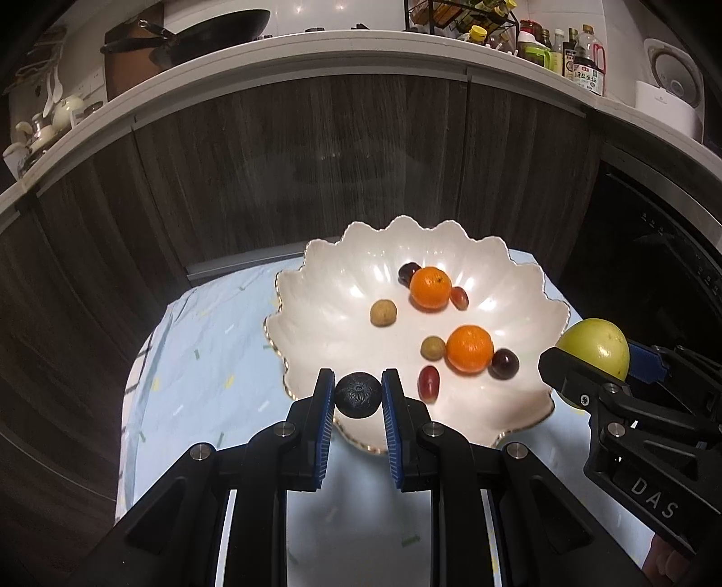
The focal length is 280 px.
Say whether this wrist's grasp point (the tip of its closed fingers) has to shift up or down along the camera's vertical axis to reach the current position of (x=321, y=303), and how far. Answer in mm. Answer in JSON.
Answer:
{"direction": "up", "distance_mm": 39}

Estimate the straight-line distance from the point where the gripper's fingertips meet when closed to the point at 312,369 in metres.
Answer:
0.109

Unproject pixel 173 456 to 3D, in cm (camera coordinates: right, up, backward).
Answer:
(-17.2, -13.9, -18.8)

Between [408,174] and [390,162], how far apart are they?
42mm

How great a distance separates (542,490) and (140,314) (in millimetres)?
781

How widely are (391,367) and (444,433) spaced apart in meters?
0.187

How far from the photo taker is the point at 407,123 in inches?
15.50

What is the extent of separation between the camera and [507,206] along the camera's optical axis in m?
0.537

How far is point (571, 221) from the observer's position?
57.0 centimetres

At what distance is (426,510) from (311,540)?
9.0cm

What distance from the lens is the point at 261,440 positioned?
68 millimetres

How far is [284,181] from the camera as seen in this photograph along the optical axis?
433 millimetres

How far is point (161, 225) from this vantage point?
0.422 meters

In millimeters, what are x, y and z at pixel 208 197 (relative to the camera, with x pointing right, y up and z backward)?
(-266, 195, -418)

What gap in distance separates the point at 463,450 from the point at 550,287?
14.02 inches

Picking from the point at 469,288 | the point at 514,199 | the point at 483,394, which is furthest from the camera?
the point at 514,199

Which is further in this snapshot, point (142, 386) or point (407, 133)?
point (407, 133)

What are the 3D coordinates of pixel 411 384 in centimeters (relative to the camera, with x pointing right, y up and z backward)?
(4.9, -7.1, -24.3)

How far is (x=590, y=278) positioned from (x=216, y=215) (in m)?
0.912

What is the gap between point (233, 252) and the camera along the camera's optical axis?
1.664ft

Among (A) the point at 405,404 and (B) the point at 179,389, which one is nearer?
(A) the point at 405,404

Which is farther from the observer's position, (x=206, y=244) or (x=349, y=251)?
(x=206, y=244)

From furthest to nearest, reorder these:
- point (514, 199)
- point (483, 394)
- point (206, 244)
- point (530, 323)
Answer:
point (514, 199) → point (206, 244) → point (530, 323) → point (483, 394)

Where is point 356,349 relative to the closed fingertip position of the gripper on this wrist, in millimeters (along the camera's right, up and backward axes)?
(-1, -7, -145)

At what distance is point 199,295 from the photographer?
348mm

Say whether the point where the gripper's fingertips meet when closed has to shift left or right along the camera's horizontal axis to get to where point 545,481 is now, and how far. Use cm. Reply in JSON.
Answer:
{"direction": "right", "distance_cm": 4.7}

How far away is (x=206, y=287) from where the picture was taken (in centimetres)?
35.9
